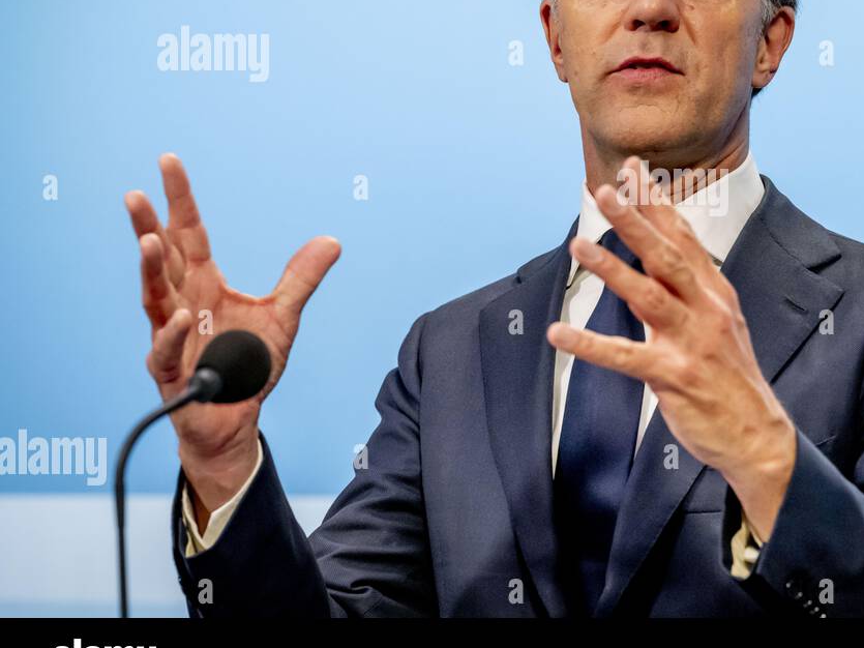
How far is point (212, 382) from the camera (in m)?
2.064
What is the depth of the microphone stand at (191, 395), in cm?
204.6
